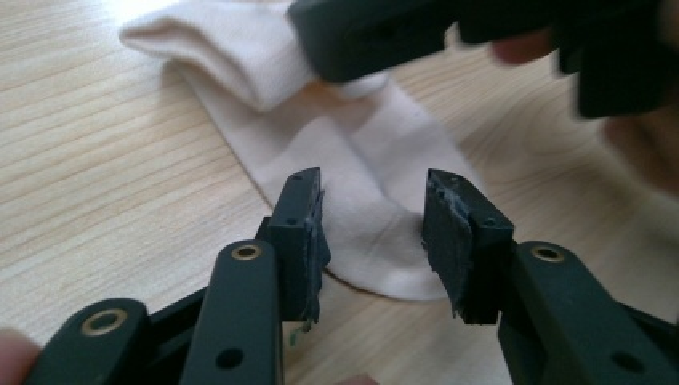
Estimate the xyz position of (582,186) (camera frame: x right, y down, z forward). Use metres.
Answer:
(0.102, -0.002, 0.146)

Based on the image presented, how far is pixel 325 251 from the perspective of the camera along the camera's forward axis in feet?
0.318

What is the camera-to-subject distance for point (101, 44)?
135 mm

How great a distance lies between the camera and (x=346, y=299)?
4.18 inches

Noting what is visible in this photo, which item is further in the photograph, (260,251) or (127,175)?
(127,175)

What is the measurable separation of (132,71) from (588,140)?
19.8 centimetres

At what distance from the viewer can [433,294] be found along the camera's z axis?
109mm

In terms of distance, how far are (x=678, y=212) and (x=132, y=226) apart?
0.212 meters

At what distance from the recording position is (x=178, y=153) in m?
0.119

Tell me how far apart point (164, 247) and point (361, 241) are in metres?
0.059

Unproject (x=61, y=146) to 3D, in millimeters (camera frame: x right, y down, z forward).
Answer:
(-91, -15, 112)

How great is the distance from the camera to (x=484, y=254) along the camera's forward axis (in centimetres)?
7.1

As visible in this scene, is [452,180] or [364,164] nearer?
[452,180]

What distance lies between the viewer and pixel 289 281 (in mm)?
73

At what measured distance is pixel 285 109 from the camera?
0.425 feet

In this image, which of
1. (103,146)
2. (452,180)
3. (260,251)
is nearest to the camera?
(260,251)

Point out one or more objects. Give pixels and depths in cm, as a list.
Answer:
- sock (353, 185): 10.6 cm

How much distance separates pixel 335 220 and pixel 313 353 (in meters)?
0.038
